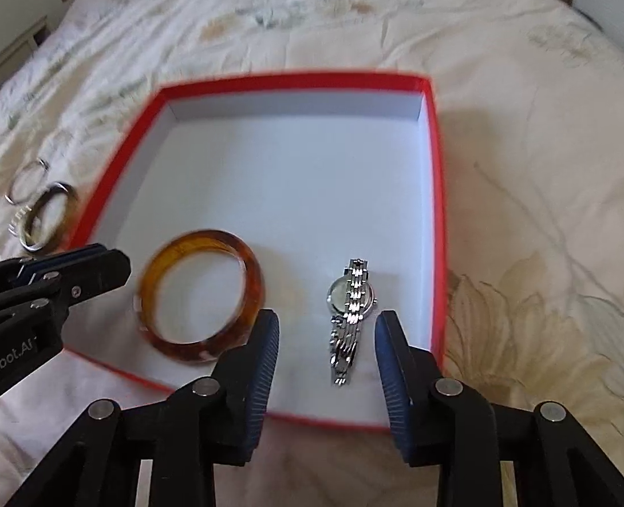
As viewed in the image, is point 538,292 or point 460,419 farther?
point 538,292

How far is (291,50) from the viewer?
304 mm

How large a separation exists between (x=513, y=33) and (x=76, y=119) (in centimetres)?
50.0

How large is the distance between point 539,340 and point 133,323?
214 millimetres

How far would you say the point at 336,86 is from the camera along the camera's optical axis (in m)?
0.22

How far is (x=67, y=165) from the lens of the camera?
286 millimetres

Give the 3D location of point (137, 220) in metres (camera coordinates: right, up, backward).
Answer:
(-0.122, 0.021, -0.224)

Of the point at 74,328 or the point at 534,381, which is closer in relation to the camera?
the point at 534,381

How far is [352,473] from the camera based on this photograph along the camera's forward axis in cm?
12.9

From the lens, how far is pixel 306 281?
7.25 inches

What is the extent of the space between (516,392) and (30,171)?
0.51 meters

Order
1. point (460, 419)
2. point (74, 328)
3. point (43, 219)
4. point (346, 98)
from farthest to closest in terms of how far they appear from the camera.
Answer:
1. point (43, 219)
2. point (346, 98)
3. point (74, 328)
4. point (460, 419)

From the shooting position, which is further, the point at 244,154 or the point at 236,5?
the point at 236,5

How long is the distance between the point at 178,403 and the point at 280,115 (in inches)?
8.85

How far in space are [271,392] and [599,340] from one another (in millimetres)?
159

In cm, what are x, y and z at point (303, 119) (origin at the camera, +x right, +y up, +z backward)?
(-0.7, 9.7, -24.4)

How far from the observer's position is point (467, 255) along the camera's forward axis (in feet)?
0.54

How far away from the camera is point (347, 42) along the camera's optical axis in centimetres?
29.2

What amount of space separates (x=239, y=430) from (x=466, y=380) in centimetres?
11.1

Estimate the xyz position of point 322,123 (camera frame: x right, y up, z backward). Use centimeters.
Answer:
(0.7, 9.2, -23.9)

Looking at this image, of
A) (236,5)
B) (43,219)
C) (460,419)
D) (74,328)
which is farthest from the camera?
(236,5)

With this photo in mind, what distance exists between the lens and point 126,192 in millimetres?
223

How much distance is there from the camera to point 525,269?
152 millimetres
